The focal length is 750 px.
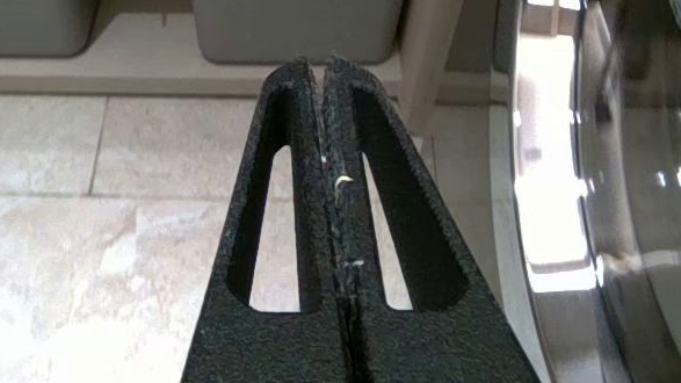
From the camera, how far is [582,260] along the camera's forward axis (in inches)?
16.46

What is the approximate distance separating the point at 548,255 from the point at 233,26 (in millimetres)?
529

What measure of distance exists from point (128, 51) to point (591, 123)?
64.6 centimetres

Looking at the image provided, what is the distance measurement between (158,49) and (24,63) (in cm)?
16.5

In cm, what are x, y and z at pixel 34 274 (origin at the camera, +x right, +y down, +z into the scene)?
(-32.7, 8.8, 78.3)

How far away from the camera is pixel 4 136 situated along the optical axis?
87.3cm

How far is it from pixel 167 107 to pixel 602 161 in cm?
62.5

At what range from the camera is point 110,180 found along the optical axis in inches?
33.71

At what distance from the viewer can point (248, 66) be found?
909 mm

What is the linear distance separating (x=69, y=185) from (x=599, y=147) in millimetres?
625

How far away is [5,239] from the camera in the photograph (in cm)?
80.1

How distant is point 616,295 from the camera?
398mm

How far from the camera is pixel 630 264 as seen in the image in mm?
385

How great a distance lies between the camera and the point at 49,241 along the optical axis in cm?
80.5

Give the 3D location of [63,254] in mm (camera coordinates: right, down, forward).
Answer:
(-302, 68, 798)

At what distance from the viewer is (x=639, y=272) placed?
14.85 inches

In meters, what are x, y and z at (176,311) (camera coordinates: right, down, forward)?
(-0.171, 0.122, 0.778)
